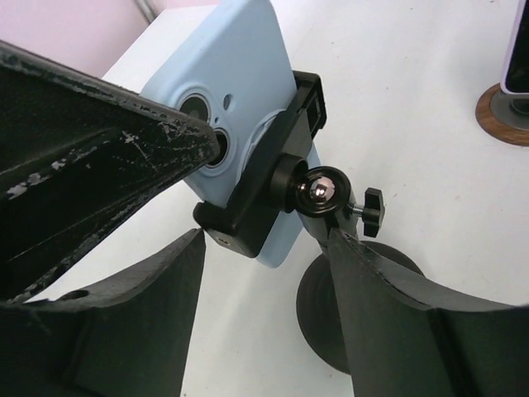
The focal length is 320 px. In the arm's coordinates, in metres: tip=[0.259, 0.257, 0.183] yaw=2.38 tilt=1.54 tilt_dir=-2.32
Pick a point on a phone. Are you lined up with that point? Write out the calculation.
Phone: pixel (228, 76)
Going straight down, the gripper lands at: (265, 237)
Gap right in the picture ≈ 0.009 m (measured in the arm's xy plane; from this camera angle, the point appears left of the landing spot)
Gap up in the picture ≈ 0.032 m
Picture right, in the arm's axes = (cos(yaw), sin(yaw)) = (cos(2.38), sin(2.38)) = (-0.724, 0.690)
Picture up, in the arm's axes = (-sin(yaw), cos(yaw)) = (-0.690, -0.724)
Move = gap right × picture right + gap up × picture up = 0.009 × (-0.724, 0.690) + 0.032 × (-0.690, -0.724) = (-0.029, -0.017) m
Target = tip + move = (0.259, 0.257) + (-0.029, -0.017) = (0.230, 0.240) m
Length of the move = √((-0.029)² + (-0.017)²) = 0.034 m
Lined up (within 0.02 m)? 0.034 ≥ 0.02, so no
